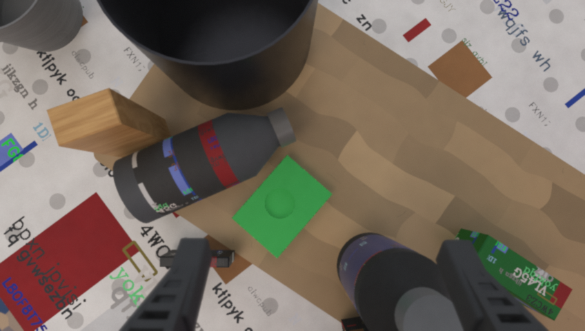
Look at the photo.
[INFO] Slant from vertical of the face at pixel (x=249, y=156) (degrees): 48
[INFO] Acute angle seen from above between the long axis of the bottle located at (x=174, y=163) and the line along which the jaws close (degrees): 24
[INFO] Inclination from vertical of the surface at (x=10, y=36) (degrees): 10
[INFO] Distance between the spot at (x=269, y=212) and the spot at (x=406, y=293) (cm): 13.8
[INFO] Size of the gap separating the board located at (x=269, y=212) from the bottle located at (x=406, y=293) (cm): 3.7
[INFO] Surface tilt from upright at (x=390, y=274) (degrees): 33
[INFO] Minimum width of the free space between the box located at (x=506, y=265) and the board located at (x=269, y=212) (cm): 11.2
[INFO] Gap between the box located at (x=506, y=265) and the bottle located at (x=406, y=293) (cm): 3.7
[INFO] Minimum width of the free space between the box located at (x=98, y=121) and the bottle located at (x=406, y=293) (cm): 17.2
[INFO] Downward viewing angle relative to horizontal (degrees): 86
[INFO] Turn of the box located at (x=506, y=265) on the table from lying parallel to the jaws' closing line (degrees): 33
